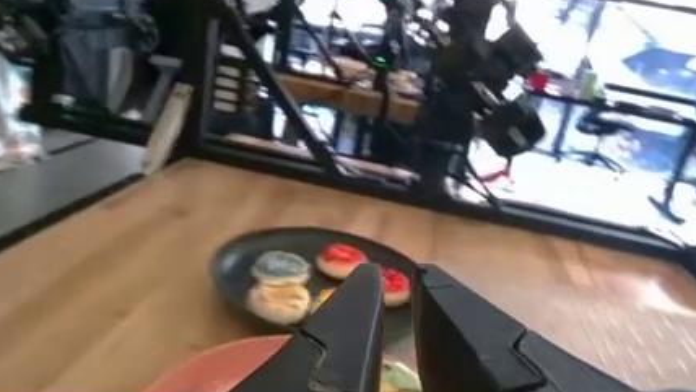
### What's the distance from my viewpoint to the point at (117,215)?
0.562 meters.

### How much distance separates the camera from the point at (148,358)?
0.360 meters.

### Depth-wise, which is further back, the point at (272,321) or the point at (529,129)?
The point at (529,129).

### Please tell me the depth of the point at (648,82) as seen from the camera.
4.241 meters.

